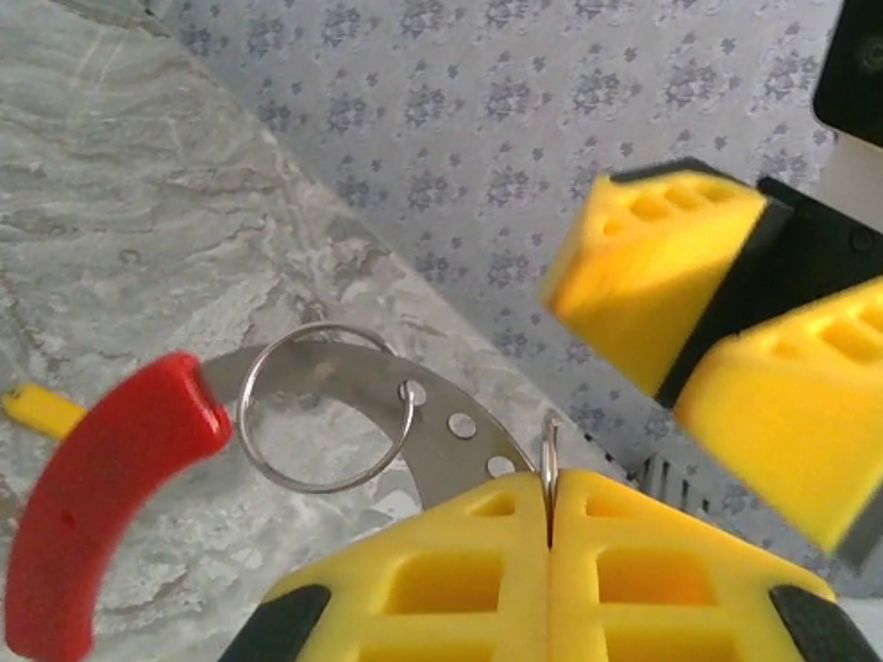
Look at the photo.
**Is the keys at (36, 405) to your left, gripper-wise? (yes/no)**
Yes.

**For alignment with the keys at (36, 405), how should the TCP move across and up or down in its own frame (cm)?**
Left 24.7 cm, down 14.1 cm.

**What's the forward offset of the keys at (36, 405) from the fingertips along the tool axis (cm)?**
20.1 cm.

